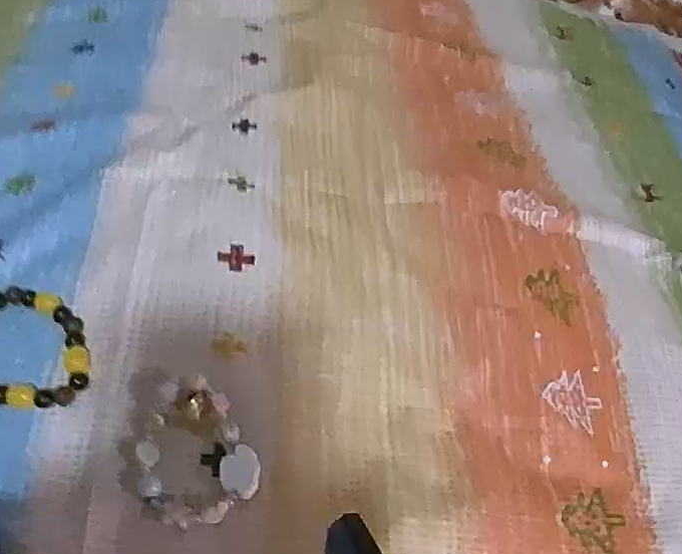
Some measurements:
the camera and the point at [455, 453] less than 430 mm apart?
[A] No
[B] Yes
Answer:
[B]
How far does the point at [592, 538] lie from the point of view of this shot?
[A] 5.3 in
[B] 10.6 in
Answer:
[B]
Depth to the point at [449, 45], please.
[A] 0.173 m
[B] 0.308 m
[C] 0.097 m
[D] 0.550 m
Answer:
[D]
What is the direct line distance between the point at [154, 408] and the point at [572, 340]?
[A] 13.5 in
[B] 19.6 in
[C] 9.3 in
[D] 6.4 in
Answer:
[C]
